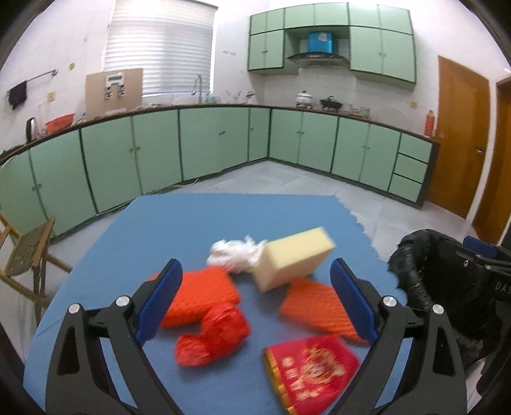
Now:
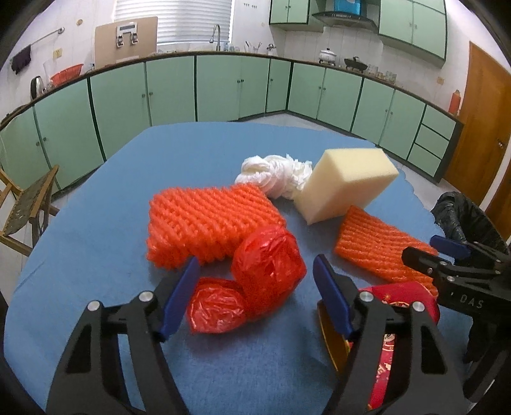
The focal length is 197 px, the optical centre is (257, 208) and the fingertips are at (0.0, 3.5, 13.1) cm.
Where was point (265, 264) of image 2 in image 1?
[216, 329]
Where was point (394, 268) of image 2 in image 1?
[329, 322]
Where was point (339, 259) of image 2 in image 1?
[283, 317]
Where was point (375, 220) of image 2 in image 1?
[316, 285]
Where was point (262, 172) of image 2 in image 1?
[225, 256]
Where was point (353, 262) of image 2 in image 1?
[294, 319]
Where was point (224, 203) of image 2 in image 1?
[196, 284]
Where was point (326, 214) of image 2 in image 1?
[274, 285]
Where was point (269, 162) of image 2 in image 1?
[229, 248]
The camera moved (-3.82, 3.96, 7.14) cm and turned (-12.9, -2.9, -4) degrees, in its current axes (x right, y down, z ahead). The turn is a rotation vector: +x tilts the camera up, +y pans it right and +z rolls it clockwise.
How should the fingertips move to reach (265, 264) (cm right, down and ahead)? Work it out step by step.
Match in image 1: (216, 329)
Lens distortion: too large to triangulate
Depth by eye ~ 9.9 cm
Right of the camera = (x - centre x) * depth / focal length = (265 - 257) * 9.9 / 197 = 0.4 cm
Down from the camera = (y - centre y) * depth / focal length = (264 - 208) * 9.9 / 197 = 2.8 cm
Offset = (right, down, depth) - fingertips = (0.4, 2.8, 9.9) - (0.0, 3.5, 13.1) = (0.4, -0.7, -3.2) cm
If I closed now, would that point be between the fingertips? maybe
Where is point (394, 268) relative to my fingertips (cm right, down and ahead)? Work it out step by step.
Match in image 1: (329, 322)
Lens distortion: too large to triangulate
Depth by eye ~ 14.0 cm
Right of the camera ~ 12.4 cm
Down from the camera ~ 5.4 cm
Offset = (right, down, depth) - fingertips = (12.4, 5.4, 14.0) - (0.0, 3.5, 13.1) = (12.4, 1.9, 0.9) cm
If I closed now, would that point be between the fingertips? no
